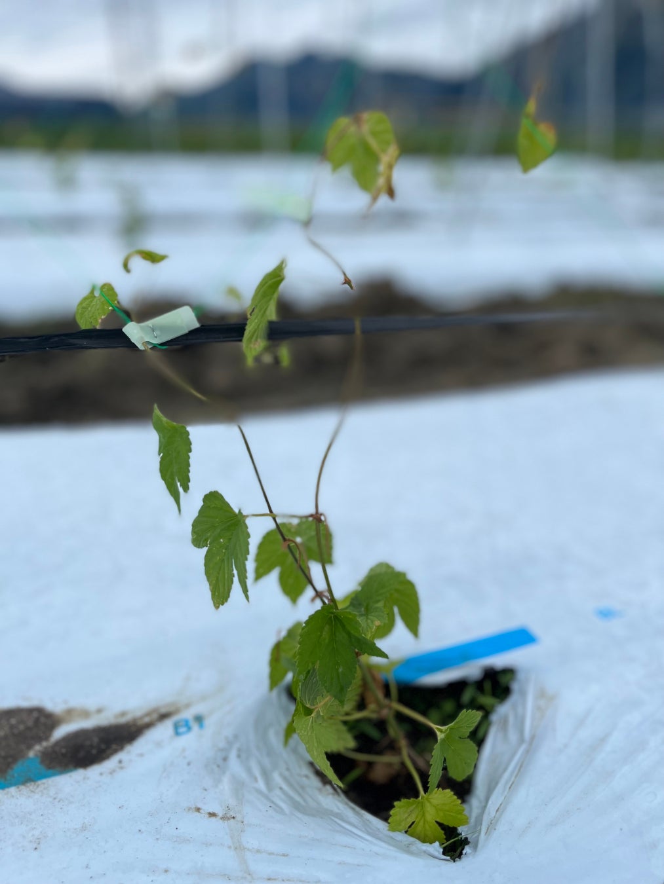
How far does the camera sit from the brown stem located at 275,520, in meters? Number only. 0.670
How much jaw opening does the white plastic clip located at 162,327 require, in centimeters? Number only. 1.7
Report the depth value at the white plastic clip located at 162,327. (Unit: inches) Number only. 25.7
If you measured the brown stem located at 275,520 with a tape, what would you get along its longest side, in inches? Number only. 5.2
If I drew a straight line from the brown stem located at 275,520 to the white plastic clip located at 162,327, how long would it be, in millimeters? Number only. 149
